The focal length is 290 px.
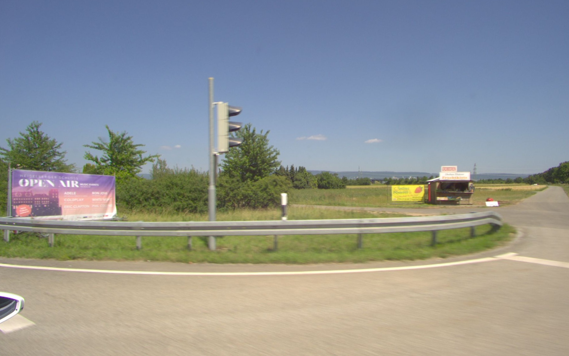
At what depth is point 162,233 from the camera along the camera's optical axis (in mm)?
6490

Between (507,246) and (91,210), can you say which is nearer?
(507,246)

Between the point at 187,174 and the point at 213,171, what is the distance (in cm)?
1474

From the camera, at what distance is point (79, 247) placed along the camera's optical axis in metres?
7.02

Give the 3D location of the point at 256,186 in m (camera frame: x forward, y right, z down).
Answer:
(20.68, -2.00, 0.56)

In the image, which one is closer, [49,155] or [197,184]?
[197,184]

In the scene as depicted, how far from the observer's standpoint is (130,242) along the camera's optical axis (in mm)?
8234

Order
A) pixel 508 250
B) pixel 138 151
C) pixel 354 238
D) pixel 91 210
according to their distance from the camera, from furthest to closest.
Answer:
pixel 138 151, pixel 91 210, pixel 354 238, pixel 508 250

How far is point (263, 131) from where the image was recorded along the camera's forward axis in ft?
74.7

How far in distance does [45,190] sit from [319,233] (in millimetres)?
9923

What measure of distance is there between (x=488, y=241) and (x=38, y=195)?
43.6ft

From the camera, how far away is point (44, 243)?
8.12 meters

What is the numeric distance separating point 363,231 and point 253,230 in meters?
2.34

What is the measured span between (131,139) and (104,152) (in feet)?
6.80

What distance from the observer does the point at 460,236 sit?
28.1 feet

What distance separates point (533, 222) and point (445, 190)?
15261 mm

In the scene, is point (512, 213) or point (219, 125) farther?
point (512, 213)

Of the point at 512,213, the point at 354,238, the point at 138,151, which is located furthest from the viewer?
the point at 138,151

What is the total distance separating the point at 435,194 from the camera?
2800 centimetres

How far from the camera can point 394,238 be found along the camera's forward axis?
8658 millimetres

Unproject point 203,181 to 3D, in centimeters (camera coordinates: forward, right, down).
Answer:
(2004, -553, 22)

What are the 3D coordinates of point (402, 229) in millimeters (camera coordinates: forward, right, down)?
(6413, 2579, 1079)

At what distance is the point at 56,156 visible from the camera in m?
26.2
